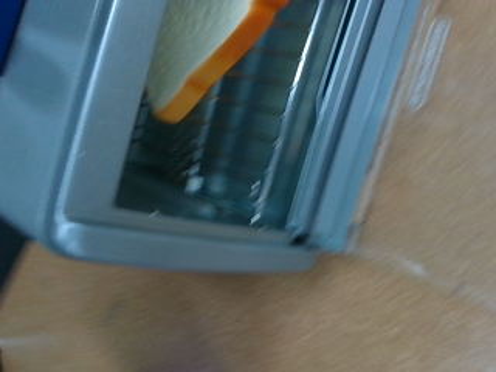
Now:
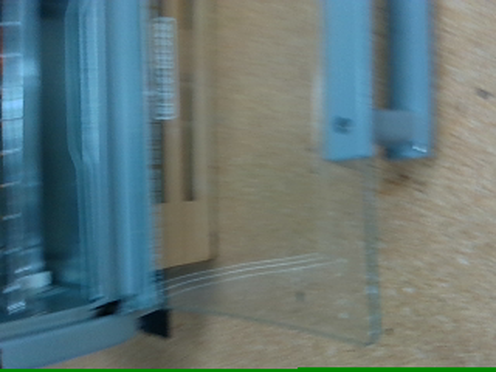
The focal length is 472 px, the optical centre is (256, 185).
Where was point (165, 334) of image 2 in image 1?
hidden
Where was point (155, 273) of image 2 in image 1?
[351, 224]
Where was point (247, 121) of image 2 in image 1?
[451, 121]
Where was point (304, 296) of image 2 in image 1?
[460, 285]
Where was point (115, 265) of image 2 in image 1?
[315, 205]
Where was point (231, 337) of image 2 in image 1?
[356, 291]
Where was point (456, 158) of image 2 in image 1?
out of view
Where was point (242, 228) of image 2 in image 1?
[408, 208]
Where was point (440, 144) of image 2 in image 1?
out of view
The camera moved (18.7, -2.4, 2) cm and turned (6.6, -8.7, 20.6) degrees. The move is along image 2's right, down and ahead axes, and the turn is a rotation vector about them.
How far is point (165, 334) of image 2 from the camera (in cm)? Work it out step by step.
Match in image 1: hidden, so can't triangulate
Estimated depth ≈ 39.9 cm
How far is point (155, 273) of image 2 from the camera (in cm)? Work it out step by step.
Match in image 1: (351, 224)
Lens distortion: small
With the camera's turn undone = (351, 224) rotated by (-6.6, 8.7, -20.6) degrees = (447, 230)
Disparity in x = 447 - 155 = 292 px
Pixels from centre = 447 - 256 = 191 px
Depth = (focal length * move right - pixels from centre * move ahead) / disparity = (472 * 18.7 - 191 * 2) / 292 = (8826.4 - 382) / 292 = 8444.4 / 292 = 28.9 cm
